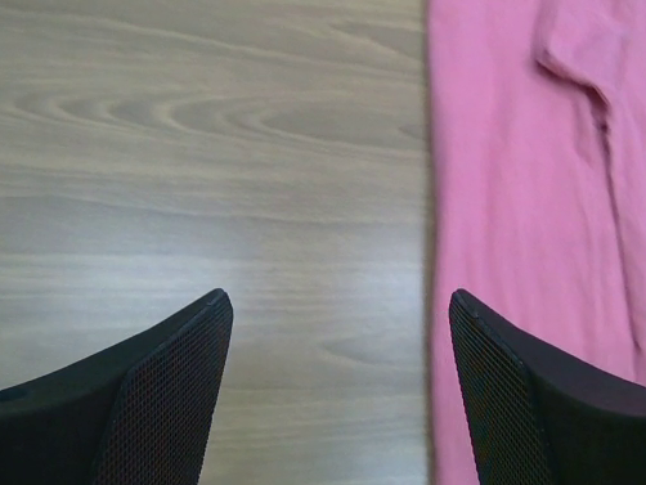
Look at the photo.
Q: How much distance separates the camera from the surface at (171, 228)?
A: 30.9 cm.
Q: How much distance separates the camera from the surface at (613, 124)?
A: 38.0 cm.
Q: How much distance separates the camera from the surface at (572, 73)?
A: 37.5 cm.
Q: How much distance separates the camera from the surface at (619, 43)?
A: 39.7 cm.
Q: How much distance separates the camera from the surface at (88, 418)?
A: 7.5 cm.
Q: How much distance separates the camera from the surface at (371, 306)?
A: 32.4 cm.
